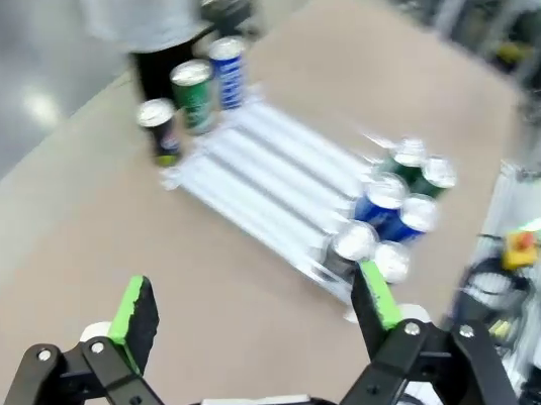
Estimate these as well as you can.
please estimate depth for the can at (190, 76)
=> 21.4 in
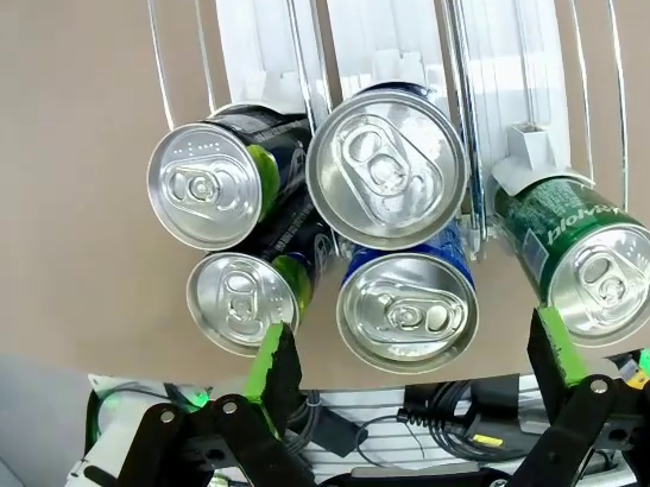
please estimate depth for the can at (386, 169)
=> 5.3 in
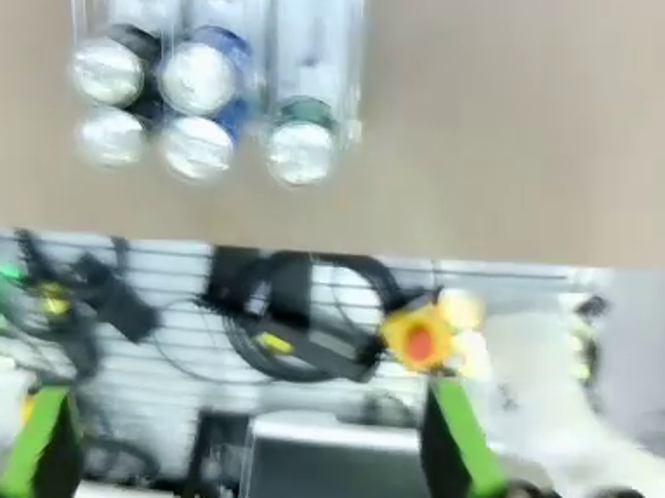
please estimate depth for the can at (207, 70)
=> 16.9 in
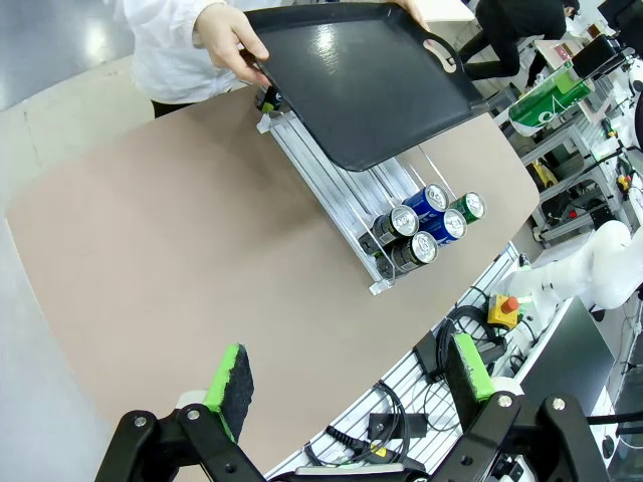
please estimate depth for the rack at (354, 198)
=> 26.6 in
